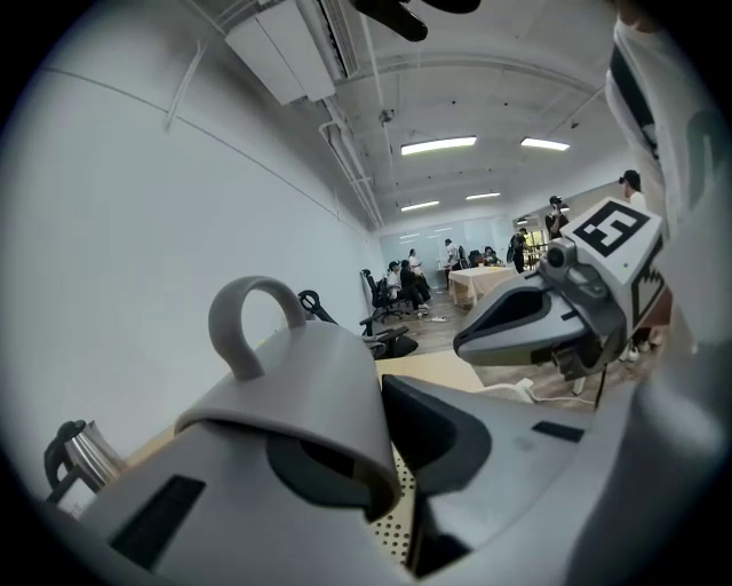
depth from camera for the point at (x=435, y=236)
About 17.4ft.
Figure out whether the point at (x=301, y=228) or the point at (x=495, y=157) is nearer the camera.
The point at (x=301, y=228).
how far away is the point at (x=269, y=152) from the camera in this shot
About 3.8ft.
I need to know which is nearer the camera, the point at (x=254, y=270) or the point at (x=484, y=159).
The point at (x=254, y=270).
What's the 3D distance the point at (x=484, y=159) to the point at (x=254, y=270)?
About 19.4ft.
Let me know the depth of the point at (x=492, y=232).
About 16.6ft.
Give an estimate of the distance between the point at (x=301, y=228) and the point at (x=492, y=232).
About 20.4ft.
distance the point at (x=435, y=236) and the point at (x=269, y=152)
About 17.0ft.
